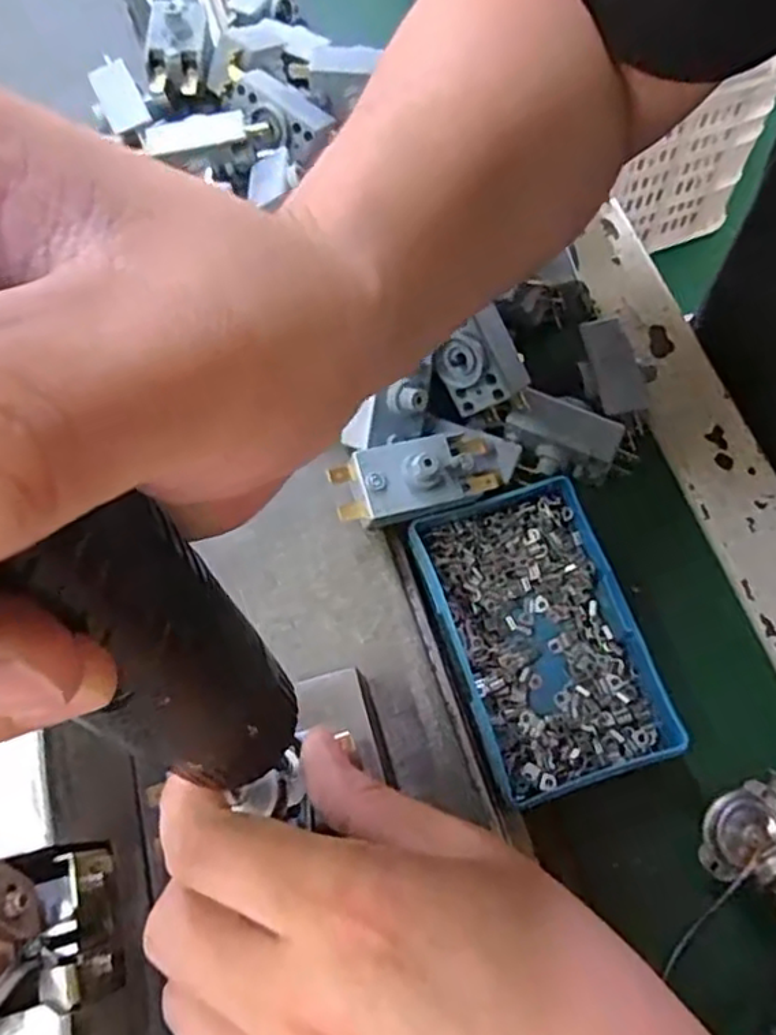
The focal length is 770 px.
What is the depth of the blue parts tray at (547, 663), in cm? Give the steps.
Endpoints: (494, 495), (599, 782)
Physical size ~ 12.0 cm
Size in pixels = sqrt((599 - 494)**2 + (782 - 495)**2) = 306 px
Depth = focal length * physical size / size in pixels = 770 * 12.0 / 306 = 30.2 cm
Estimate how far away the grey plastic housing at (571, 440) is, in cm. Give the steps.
Endpoints: (505, 418), (616, 455)
Physical size ~ 5.0 cm
Size in pixels = sqrt((616 - 505)**2 + (455 - 418)**2) = 117 px
Depth = focal length * physical size / size in pixels = 770 * 5.0 / 117 = 32.9 cm
